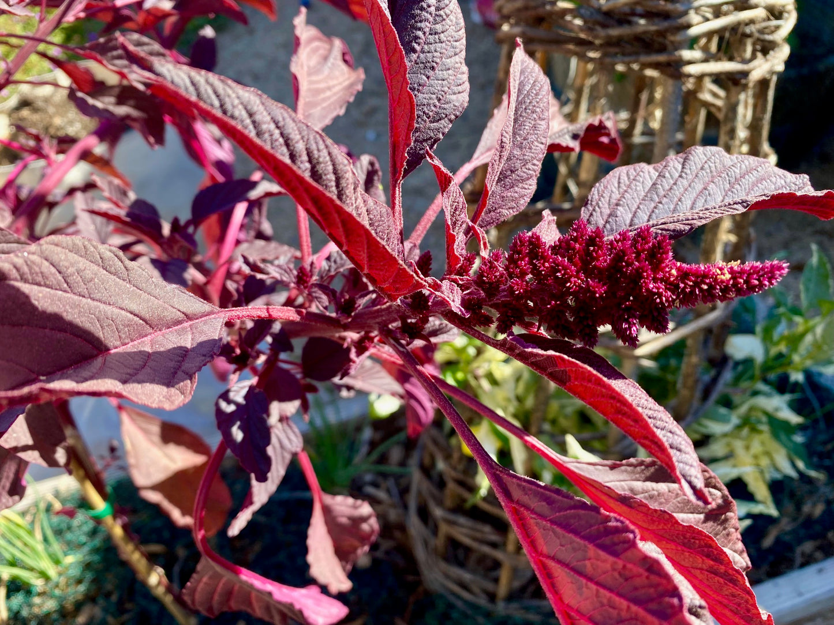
The red amaranth flower spike has a width of 4.0 centimeters.
Judging from the image, the red amaranth flower spike is about 11.3 centimeters long.
